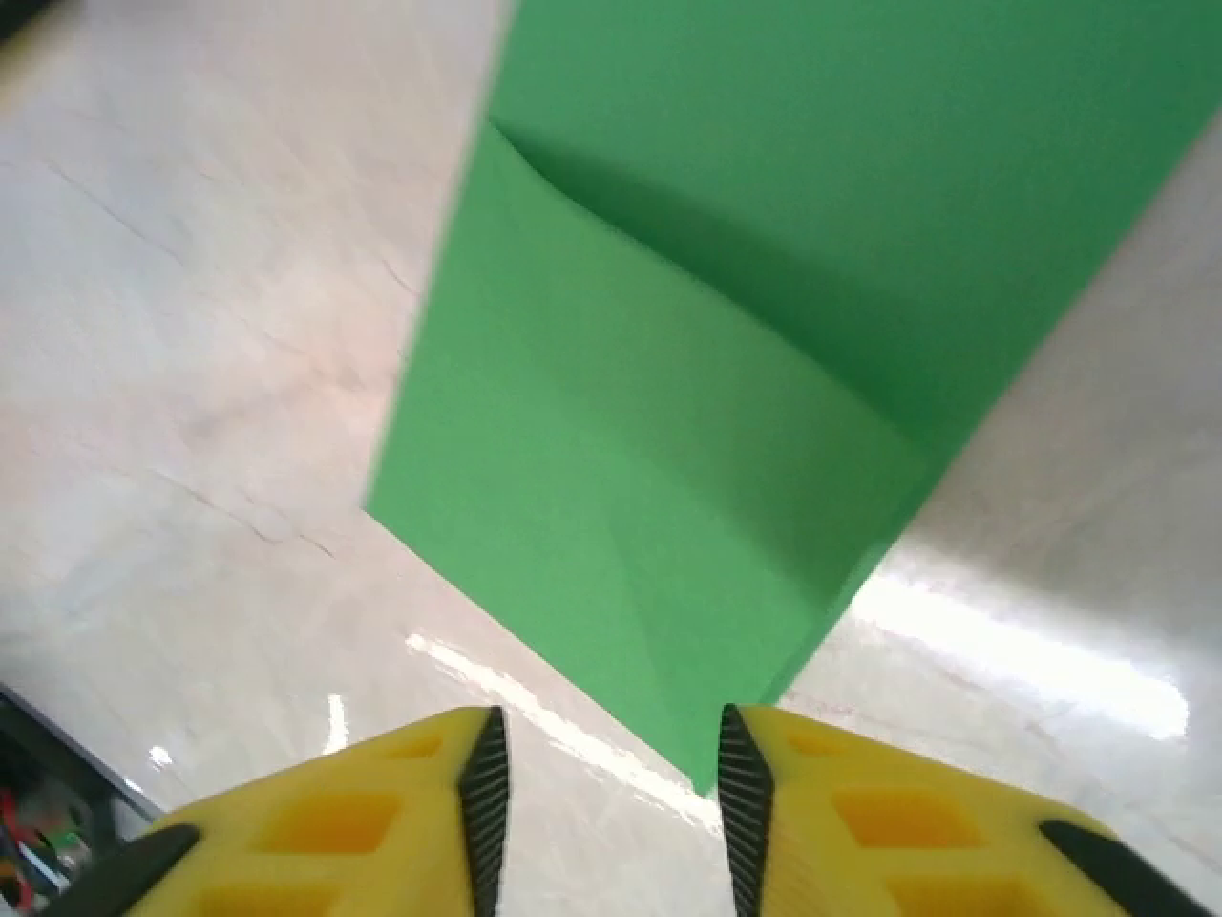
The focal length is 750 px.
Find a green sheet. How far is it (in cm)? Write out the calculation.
Location: (766, 243)
Opposite edges: (506, 56), (983, 412)
Apparent span = sqrt((983 - 506)^2 + (412 - 56)^2) = 595 px
Real span ≈ 9.7 cm
Distance = focal length * real span / apparent span = 750 * 9.7 / 595 = 12.2 cm
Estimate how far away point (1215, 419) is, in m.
0.093
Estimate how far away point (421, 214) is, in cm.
14.7
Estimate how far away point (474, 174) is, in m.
0.138
